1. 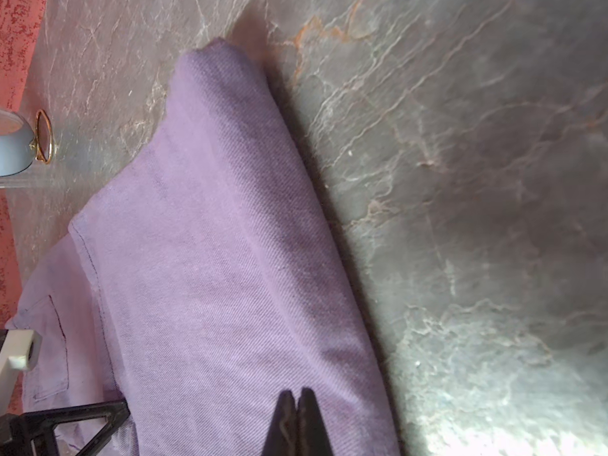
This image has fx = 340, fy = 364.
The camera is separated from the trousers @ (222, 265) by 18.2 centimeters.
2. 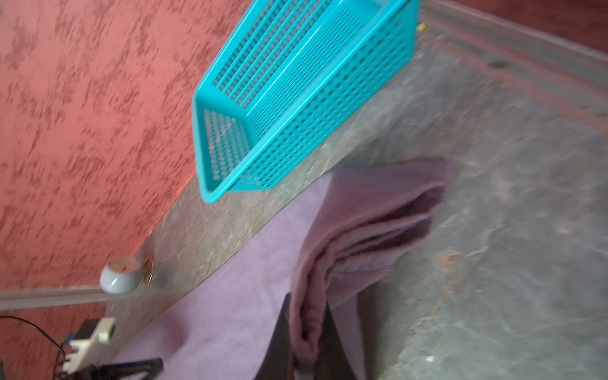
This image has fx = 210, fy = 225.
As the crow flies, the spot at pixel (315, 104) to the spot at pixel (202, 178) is 19.1 centimeters.
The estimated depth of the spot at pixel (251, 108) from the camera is 45.7 centimeters.
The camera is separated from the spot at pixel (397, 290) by 21.5 centimeters.
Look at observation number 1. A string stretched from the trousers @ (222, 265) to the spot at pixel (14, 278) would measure 75.4 centimeters.
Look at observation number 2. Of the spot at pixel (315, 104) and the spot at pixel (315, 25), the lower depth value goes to the spot at pixel (315, 104).
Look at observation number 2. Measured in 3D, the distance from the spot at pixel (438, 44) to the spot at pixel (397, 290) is 26.4 centimeters.
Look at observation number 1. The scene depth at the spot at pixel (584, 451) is 10.6 centimeters.
